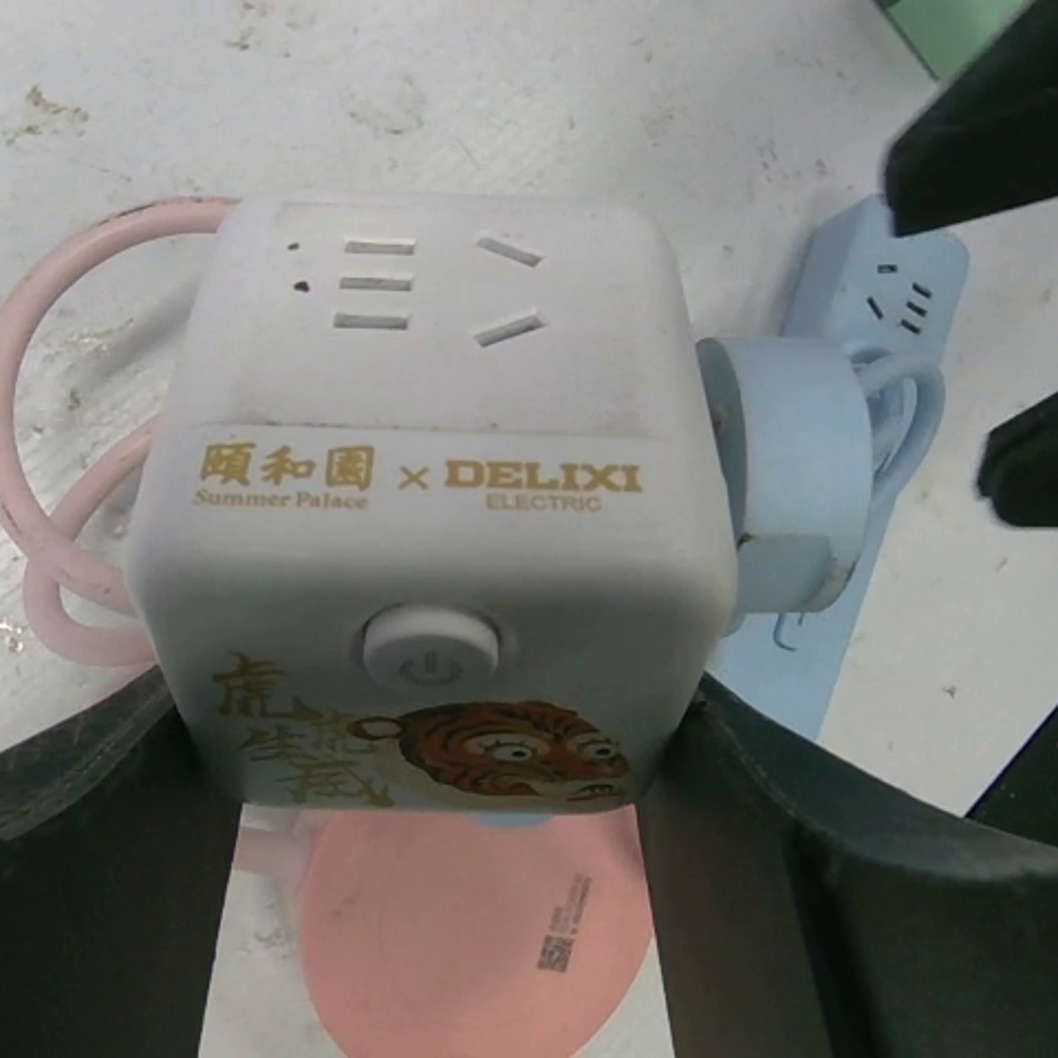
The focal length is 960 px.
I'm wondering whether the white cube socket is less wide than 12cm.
Yes.
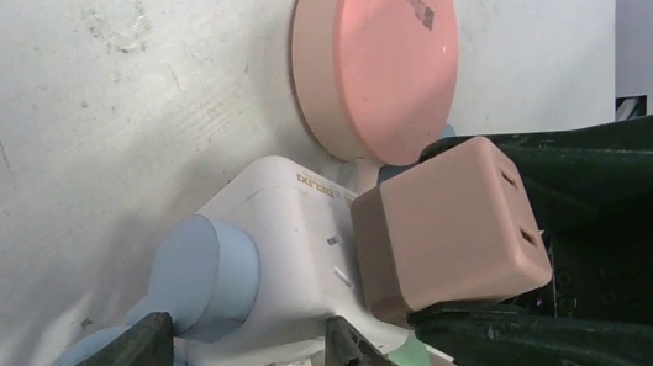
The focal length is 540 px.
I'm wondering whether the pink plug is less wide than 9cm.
Yes.
